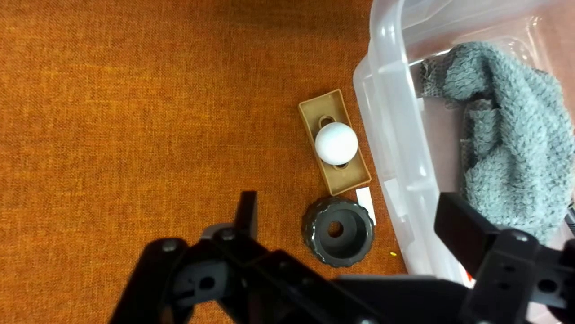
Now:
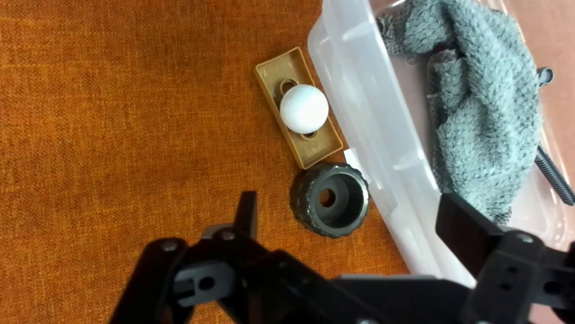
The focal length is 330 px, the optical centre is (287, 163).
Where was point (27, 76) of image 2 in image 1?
[101, 109]
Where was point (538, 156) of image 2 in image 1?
[569, 218]
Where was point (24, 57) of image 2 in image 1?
[101, 95]
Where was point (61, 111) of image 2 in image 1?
[122, 137]
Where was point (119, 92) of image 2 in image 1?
[166, 125]
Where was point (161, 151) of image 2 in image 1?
[193, 175]
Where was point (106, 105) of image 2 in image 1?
[155, 134]
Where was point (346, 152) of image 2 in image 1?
[360, 190]
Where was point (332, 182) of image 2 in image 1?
[342, 215]
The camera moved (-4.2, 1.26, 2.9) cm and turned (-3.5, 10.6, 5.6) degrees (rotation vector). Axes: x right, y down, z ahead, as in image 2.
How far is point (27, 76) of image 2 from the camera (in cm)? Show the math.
Same point in image 1: (101, 109)
Lens distortion: small
Without the rotation = (101, 109) rotated by (3.5, -10.6, -5.6) degrees = (1, 104)
Disparity in y = 104 - 76 = 28 px
Pixels from centre = 104 - 163 = -59 px
Depth = (focal length · move down - pixels from centre · move ahead) / disparity = (330 · 1.26 - (-59) · 2.9) / 28 = (415.8 - (-171.1)) / 28 = 586.9 / 28 = 21.0 cm
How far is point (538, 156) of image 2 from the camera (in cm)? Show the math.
Same point in image 1: (569, 218)
Lens distortion: small
Without the rotation = (569, 218) rotated by (3.5, -10.6, -5.6) degrees = (478, 171)
Disparity in x = 478 - 538 = -60 px
Pixels from centre = 478 - 287 = 191 px
Depth = (focal length · move right - pixels from centre · move ahead) / disparity = (330 · (-4.2) - 191 · 2.9) / (-60) = (-1386 - 553.9) / (-60) = -1939.9 / (-60) = 32.3 cm
